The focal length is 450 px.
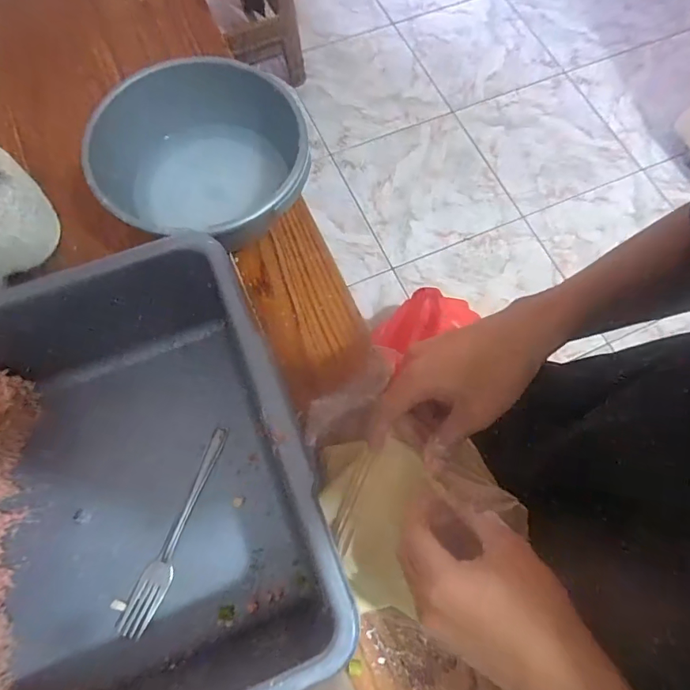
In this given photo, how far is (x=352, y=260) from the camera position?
1.167 metres

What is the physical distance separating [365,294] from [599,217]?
68.5cm

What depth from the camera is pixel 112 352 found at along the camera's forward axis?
42.2cm

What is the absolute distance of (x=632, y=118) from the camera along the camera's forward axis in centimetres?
138.6

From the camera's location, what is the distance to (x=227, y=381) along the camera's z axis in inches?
16.53

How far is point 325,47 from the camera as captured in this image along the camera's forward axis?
1427mm

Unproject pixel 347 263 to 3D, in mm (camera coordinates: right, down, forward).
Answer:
(6, -209, 1160)

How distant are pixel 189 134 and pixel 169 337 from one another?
0.683 ft

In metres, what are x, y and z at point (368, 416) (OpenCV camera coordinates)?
(0.021, 0.064, 0.407)

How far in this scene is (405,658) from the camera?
1.191 feet

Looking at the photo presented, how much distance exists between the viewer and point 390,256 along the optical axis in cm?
118.2

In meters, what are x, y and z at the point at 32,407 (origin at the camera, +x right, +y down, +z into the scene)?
(-0.283, 0.057, 0.404)

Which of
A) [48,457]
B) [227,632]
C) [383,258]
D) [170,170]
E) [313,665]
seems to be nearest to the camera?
[313,665]

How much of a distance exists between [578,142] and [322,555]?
144.5 cm

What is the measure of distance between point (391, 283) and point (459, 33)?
903 mm

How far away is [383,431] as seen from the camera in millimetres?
329

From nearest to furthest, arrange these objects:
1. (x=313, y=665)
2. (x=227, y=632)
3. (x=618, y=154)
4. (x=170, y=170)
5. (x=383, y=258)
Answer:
(x=313, y=665), (x=227, y=632), (x=170, y=170), (x=383, y=258), (x=618, y=154)

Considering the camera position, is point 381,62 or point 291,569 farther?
point 381,62

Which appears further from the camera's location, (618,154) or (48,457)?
(618,154)

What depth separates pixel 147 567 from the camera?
14.65 inches

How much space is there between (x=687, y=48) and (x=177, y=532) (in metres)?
1.984

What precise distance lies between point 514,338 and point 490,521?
12.2 cm

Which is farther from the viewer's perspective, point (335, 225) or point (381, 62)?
point (381, 62)
